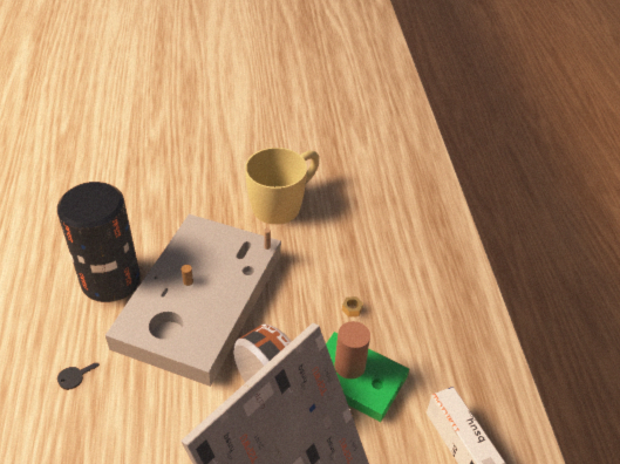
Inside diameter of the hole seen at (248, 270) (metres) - 0.013 m
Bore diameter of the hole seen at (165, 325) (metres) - 0.035 m
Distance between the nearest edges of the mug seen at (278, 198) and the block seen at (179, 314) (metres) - 0.038 m
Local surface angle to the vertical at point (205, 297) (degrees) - 90 deg
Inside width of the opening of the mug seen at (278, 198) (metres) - 0.068 m
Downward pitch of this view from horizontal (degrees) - 46 deg
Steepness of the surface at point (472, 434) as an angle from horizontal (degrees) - 0 deg
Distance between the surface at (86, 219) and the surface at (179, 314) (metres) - 0.134 m
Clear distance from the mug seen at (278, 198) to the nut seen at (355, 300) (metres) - 0.132 m
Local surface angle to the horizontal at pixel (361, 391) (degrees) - 0 deg
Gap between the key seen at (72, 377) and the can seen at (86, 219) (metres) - 0.075 m
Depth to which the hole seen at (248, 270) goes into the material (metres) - 0.009 m
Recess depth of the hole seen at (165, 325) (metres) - 0.018 m
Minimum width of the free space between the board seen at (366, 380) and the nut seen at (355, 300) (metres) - 0.033 m
